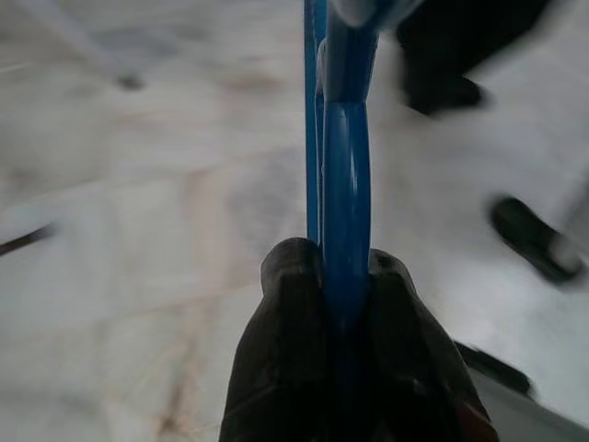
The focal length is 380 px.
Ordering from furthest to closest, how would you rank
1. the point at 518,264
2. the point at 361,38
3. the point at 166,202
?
1. the point at 166,202
2. the point at 518,264
3. the point at 361,38

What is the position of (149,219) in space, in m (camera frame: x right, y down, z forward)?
(-0.309, -0.002, 0.776)

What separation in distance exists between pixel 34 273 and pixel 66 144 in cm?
28.5

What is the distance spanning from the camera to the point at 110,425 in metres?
0.743

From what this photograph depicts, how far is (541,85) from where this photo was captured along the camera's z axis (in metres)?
0.786

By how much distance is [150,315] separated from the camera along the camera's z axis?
2.473ft

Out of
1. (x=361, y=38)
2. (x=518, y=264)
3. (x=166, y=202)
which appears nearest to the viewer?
(x=361, y=38)

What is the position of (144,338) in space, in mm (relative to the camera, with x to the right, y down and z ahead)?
(-308, 236, 749)

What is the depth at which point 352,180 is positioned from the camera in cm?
7.1

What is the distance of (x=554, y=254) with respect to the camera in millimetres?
616

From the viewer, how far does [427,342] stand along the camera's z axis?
0.062 metres

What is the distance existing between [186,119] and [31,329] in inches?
21.73

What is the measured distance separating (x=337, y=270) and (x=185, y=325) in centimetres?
73.5

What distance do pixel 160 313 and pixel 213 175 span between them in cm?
29.9

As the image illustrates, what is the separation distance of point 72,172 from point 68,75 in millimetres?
222

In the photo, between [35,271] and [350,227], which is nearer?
[350,227]

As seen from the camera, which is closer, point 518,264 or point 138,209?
point 518,264

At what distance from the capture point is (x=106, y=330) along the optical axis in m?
0.765

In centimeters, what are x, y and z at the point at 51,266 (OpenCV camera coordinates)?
(-52.3, 9.7, 79.0)

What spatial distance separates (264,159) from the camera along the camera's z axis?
768mm

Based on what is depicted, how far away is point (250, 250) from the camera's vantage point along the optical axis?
75.0 centimetres

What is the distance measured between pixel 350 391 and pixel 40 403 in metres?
0.962

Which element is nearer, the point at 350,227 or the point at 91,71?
the point at 350,227
